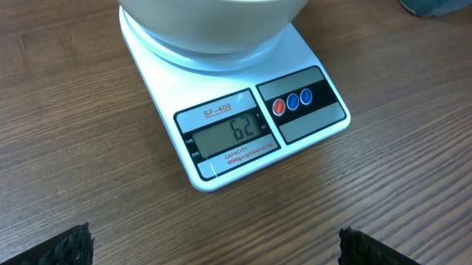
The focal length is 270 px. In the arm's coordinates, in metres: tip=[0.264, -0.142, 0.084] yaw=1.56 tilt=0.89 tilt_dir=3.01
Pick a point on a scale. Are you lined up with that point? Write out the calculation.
Scale: at (238, 123)
Spot straight below the gripper: (199, 254)
Gap right in the image: about 0.025 m
Gap up in the image: about 0.094 m
Image right, in the arm's axes = (cos(yaw), sin(yaw)) = (cos(1.56), sin(1.56)) = (0.011, 1.000)
Image up, in the arm's axes = (-sin(yaw), cos(yaw)) = (-1.000, 0.011)
Move = gap right * image right + gap up * image up = 0.025 * (0.011, 1.000) + 0.094 * (-1.000, 0.011) = (-0.094, 0.026) m
Goal = tip + move = (0.264, -0.142) + (-0.094, 0.026) = (0.170, -0.116) m
Length of the move = sqrt((-0.094)^2 + 0.026^2) = 0.098 m
Lined up (within 0.02 m)? 0.098 >= 0.02, so no
